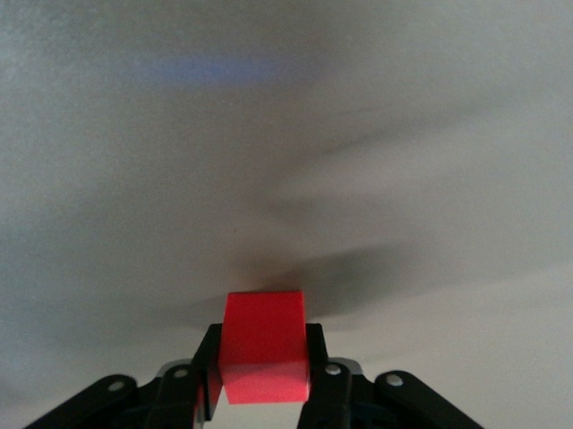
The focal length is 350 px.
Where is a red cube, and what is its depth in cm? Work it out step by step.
Location: (264, 348)
Opposite edges: (261, 292), (264, 403)
Size in pixels = sqrt((264 - 261)**2 + (403 - 292)**2) = 111 px
Real size ~ 4.6 cm
Distance = focal length * real size / size in pixels = 350 * 4.6 / 111 = 14.5 cm
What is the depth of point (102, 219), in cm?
13.4
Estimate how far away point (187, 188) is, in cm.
12.7
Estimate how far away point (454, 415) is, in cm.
9.2
